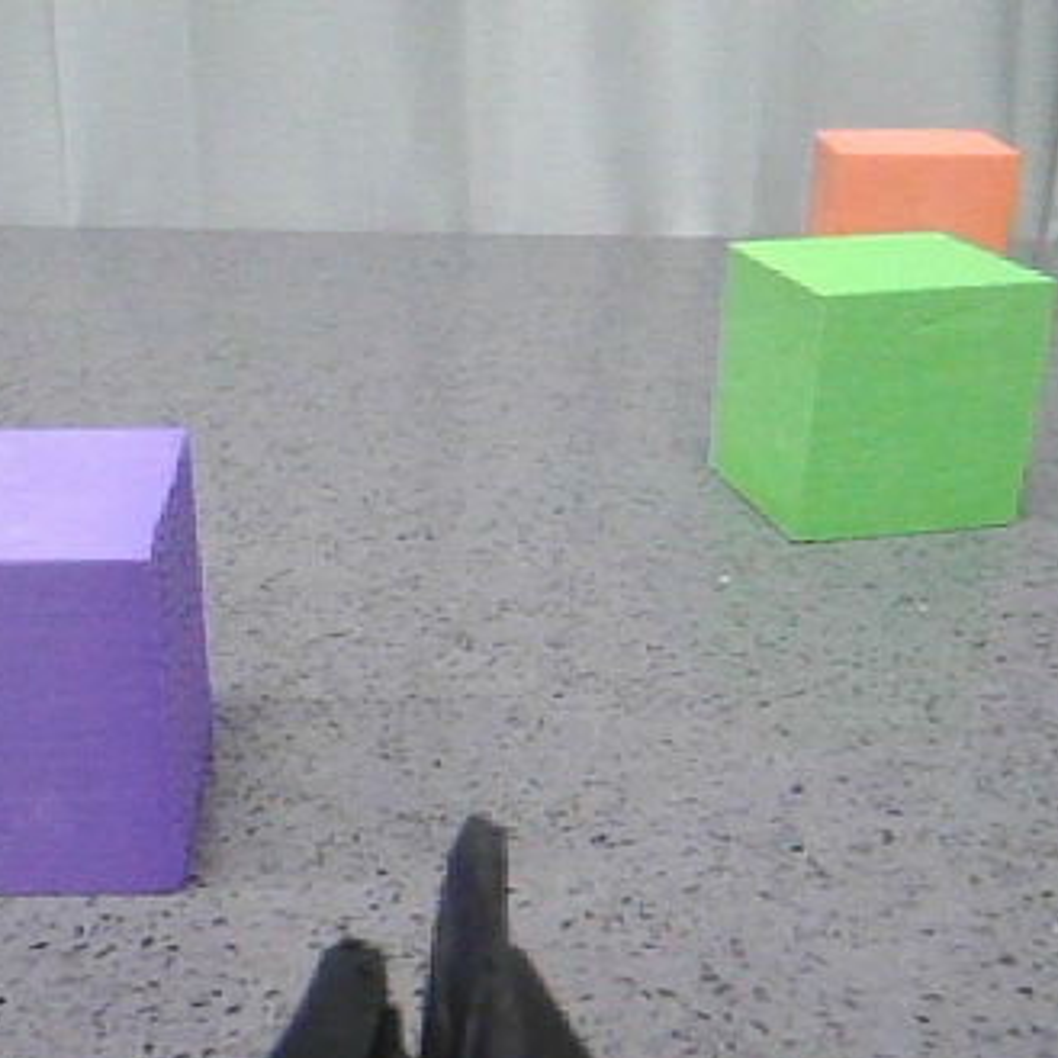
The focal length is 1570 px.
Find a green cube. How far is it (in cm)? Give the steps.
Location: (879, 355)
Edge pixels: (717, 373), (1034, 400)
Size in the image = √((1034 − 717)² + (400 − 373)²) = 318 px
True size ≈ 8.1 cm
Depth = focal length × true size ÷ size in the image = 1570 × 8.1 ÷ 318 = 40.0 cm
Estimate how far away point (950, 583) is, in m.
0.371
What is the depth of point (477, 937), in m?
0.112
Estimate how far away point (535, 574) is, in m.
0.376
